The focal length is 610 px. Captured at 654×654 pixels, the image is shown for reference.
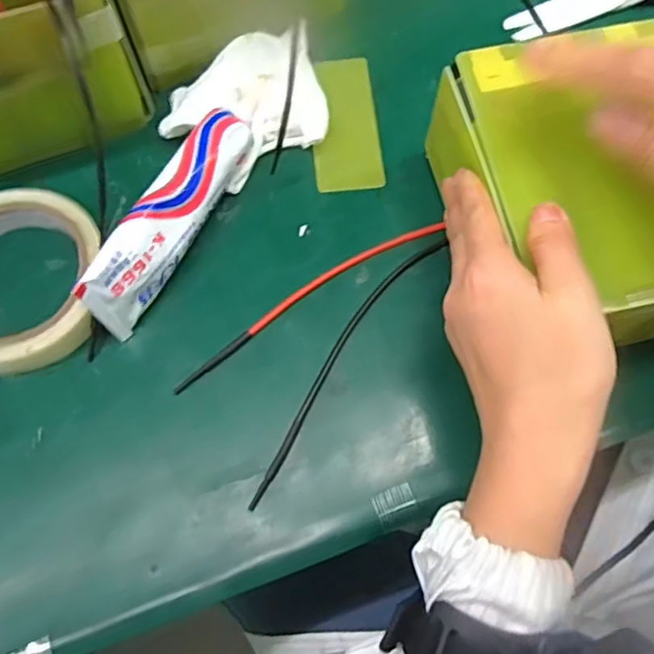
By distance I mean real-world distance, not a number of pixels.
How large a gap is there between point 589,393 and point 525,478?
0.04 metres

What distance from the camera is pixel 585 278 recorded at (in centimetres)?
23.7

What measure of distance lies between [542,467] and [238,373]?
0.530ft

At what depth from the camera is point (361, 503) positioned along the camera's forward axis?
29.5 centimetres

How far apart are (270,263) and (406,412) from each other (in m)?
0.11

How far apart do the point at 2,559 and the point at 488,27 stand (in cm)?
42.2

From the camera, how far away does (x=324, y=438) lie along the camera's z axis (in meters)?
0.31

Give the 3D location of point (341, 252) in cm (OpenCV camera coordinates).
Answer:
(0.8, -4.3, 35.1)

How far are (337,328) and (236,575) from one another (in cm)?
13.3

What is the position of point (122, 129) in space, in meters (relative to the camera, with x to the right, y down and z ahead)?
(-0.125, -0.121, 0.373)

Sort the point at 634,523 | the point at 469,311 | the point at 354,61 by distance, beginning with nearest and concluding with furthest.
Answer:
the point at 469,311 < the point at 354,61 < the point at 634,523

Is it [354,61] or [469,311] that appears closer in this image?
[469,311]

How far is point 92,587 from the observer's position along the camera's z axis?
0.28m

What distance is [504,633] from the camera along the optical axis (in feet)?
0.71

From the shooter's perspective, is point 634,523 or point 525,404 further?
point 634,523

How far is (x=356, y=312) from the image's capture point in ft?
1.10

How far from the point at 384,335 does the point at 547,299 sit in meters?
0.11

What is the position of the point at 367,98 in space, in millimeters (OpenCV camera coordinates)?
(26, -145, 385)

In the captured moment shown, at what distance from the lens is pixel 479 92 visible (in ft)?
0.96

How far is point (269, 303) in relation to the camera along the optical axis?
0.34 metres

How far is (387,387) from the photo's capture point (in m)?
0.32

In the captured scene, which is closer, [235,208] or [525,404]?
[525,404]

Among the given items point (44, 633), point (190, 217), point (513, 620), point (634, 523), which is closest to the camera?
point (513, 620)
